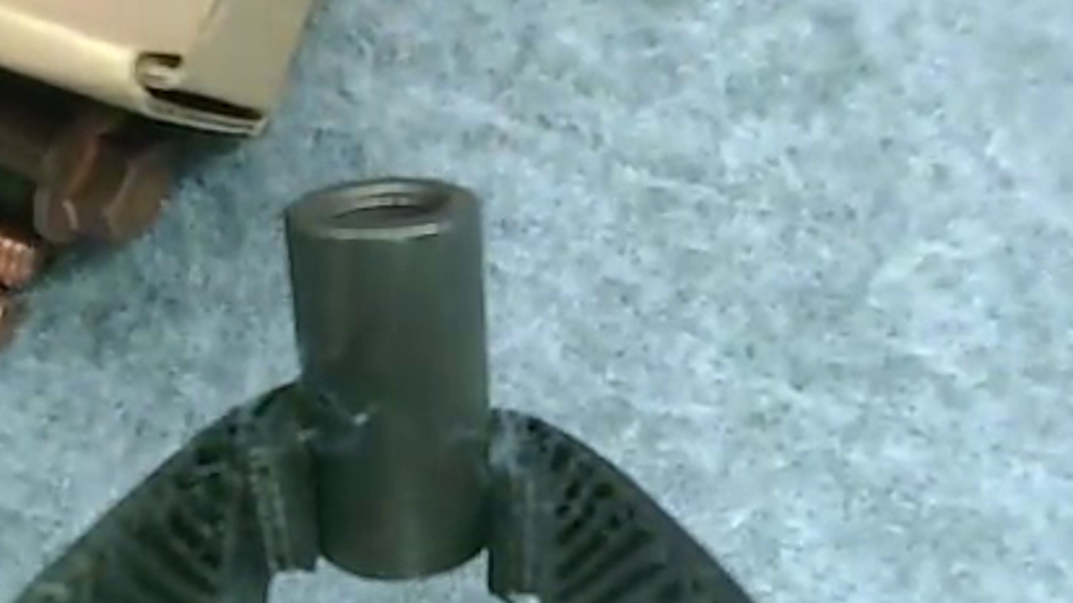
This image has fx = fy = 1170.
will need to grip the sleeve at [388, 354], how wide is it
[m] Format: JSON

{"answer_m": 0.018}

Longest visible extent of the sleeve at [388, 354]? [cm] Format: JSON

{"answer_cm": 3.9}

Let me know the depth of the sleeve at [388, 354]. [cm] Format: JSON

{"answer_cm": 10.7}

